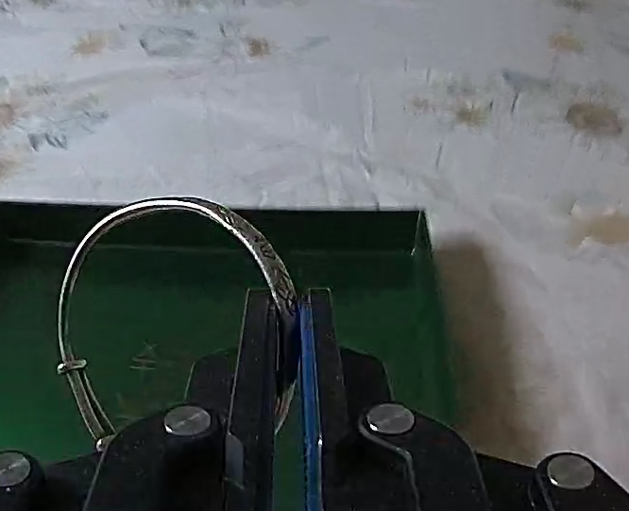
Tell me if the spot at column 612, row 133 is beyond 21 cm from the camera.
yes
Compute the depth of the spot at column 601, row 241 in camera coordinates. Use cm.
The depth of the spot at column 601, row 241 is 34.5 cm.
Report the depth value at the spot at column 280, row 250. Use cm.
In this image, the depth of the spot at column 280, row 250 is roughly 35.6 cm.
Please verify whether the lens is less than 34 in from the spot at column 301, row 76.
yes
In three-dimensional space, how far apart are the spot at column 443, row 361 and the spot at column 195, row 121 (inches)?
The spot at column 443, row 361 and the spot at column 195, row 121 sit about 12.3 in from each other.
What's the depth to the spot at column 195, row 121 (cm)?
In this image, the depth of the spot at column 195, row 121 is roughly 47.8 cm.
